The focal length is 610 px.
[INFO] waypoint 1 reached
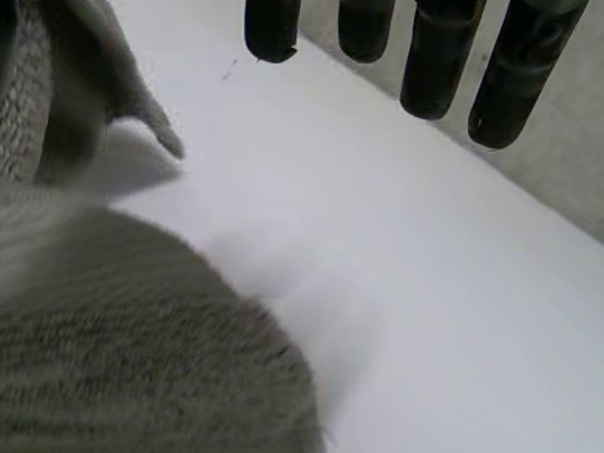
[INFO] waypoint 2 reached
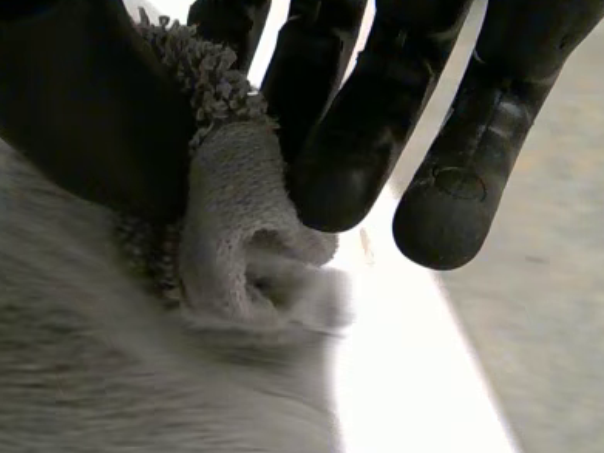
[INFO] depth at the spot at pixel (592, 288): 62.2 centimeters
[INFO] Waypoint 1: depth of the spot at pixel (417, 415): 26.9 centimeters
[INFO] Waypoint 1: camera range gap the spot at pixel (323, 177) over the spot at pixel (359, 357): 14.1 centimeters
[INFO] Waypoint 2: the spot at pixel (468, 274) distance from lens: 69.5 centimeters
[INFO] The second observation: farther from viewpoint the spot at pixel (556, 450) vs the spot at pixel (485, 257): the spot at pixel (485, 257)
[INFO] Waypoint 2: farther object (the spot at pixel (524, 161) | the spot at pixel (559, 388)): the spot at pixel (524, 161)
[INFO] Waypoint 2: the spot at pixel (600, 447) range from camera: 56.4 centimeters
